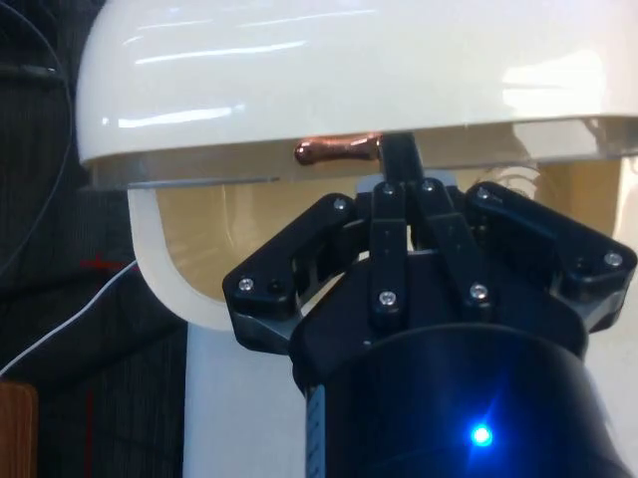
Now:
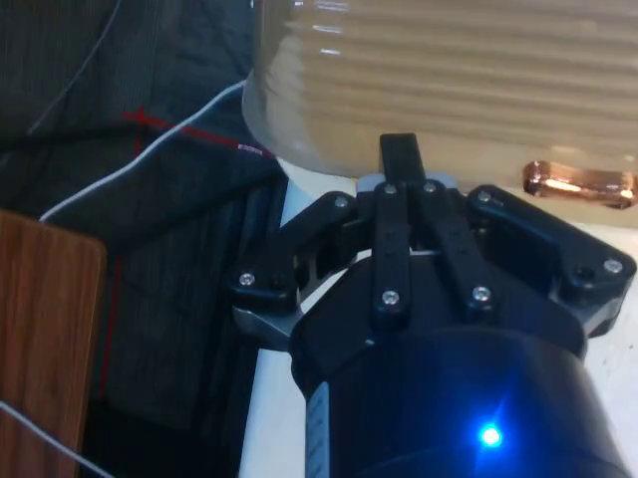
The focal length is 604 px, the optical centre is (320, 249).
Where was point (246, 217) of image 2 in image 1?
hidden
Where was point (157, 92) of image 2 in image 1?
[110, 238]
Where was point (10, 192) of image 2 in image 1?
out of view
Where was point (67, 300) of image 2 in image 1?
[5, 445]
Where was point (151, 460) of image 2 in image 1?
out of view
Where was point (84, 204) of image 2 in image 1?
[50, 354]
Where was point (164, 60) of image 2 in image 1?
[115, 209]
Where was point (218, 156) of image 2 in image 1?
hidden
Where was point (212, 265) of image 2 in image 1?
[179, 395]
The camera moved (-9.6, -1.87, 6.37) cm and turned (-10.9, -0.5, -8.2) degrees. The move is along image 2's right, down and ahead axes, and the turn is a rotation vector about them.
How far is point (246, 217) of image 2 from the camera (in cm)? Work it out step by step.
Same point in image 1: hidden, so can't triangulate
Estimated depth ≈ 138.5 cm
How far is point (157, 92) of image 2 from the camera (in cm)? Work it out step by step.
Same point in image 1: (110, 238)
Lens distortion: small
Corrected for the turn = (110, 238) rotated by (10.9, 0.5, 8.2) degrees = (123, 91)
Disparity in x = 123 - 157 = -34 px
Pixels from centre = 123 - 320 = -197 px
Depth = (focal length × move right - pixels from centre × move ahead) / disparity = (604 × (-9.6) - (-197) × 6.37) / (-34) = (-5798.4 - (-1254.89)) / (-34) = -4543.51 / (-34) = 133.6 cm
